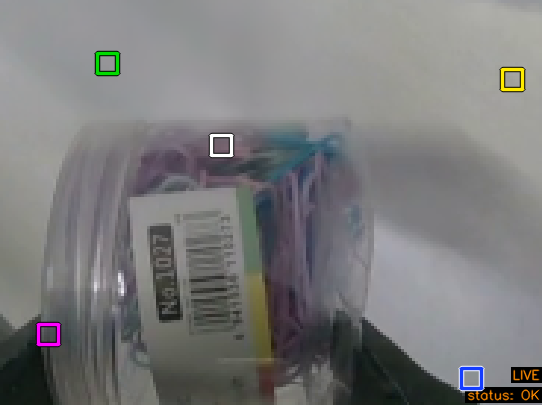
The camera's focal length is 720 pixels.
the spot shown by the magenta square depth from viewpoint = 11.3 centimetres
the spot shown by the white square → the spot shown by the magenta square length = 4.1 centimetres
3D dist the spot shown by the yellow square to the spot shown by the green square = 13.3 centimetres
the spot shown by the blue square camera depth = 20.0 centimetres
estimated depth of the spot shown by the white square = 11.8 centimetres
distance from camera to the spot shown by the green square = 24.6 centimetres
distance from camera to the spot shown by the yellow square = 18.2 centimetres
